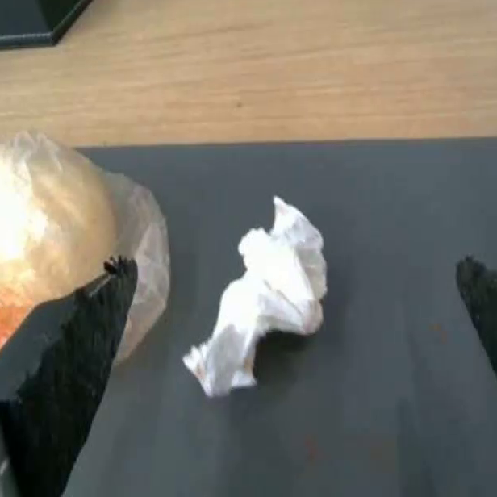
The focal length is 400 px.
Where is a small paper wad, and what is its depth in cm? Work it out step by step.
Pixel: (264, 294)
Edges: (226, 288), (315, 331)
Apparent size = √((315 - 226)² + (331 - 288)²) = 99 px
Physical size ≈ 3.7 cm
Depth = focal length · physical size / apparent size = 400 · 3.7 / 99 = 14.9 cm
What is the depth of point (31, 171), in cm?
16.9
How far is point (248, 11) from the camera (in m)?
0.360
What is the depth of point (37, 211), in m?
0.164
